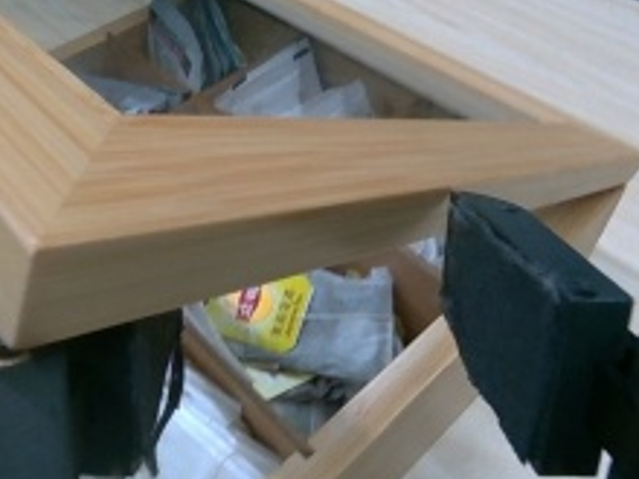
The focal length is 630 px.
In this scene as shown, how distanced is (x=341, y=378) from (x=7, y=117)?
152mm

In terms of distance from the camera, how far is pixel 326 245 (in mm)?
94

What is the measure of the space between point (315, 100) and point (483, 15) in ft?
0.698

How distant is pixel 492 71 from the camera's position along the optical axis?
0.400 metres

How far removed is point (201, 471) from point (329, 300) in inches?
2.65

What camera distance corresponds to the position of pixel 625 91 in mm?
389

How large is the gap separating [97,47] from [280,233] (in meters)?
0.191

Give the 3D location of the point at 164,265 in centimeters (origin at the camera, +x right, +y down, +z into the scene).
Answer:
(-1.8, 0.3, 7.1)

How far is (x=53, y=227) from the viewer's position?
61 millimetres

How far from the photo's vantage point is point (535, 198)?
0.174 m

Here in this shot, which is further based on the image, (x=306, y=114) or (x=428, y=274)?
(x=306, y=114)

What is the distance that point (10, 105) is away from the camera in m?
0.078

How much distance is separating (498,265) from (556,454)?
2.3 centimetres

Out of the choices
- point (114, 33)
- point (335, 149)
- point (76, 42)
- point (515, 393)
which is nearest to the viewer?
point (515, 393)

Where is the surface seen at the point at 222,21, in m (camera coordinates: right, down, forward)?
(-0.048, -0.108, 0.303)

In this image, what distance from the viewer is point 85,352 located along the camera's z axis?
7.2 centimetres

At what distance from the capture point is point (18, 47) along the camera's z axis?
0.312 feet

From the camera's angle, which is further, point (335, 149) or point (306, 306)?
point (306, 306)

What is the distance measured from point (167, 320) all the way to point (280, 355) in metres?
0.126

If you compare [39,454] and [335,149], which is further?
[335,149]

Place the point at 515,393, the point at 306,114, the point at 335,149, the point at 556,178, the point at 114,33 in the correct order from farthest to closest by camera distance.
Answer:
the point at 306,114, the point at 114,33, the point at 556,178, the point at 335,149, the point at 515,393

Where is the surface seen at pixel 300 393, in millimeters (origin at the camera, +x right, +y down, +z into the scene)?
(-7, 50, 208)

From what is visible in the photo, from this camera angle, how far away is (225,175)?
0.273 feet
